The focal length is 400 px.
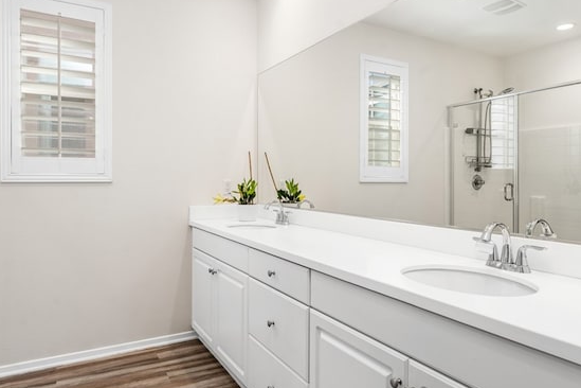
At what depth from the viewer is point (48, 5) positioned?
2349 millimetres

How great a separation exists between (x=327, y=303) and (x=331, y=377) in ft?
0.78

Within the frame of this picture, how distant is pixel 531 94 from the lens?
1.27 metres

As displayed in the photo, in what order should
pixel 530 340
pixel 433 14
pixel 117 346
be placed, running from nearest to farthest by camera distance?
pixel 530 340 < pixel 433 14 < pixel 117 346

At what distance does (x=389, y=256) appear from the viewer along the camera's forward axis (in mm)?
1476

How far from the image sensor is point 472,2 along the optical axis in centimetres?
148

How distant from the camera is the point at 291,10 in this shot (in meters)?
2.59

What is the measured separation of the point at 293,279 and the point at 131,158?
160 centimetres

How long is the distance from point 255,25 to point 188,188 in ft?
4.39

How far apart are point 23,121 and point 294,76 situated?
1609 mm

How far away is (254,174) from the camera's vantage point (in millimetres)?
3055

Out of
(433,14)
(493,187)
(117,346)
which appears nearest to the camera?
(493,187)

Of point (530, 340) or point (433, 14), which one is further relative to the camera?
point (433, 14)

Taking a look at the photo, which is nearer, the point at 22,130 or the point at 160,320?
the point at 22,130

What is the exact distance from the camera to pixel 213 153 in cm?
287

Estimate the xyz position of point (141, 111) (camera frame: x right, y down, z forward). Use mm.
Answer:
(-973, -535, 2617)

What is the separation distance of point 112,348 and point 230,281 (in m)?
1.08

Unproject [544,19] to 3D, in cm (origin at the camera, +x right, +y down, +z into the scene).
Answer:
(80, -55, 124)

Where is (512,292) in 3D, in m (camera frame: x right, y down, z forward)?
(0.65, 0.29, 1.15)

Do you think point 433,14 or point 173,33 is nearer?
point 433,14

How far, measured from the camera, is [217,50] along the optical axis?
289 cm

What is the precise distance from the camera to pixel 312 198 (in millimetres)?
2443

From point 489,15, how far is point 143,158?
2.11 m
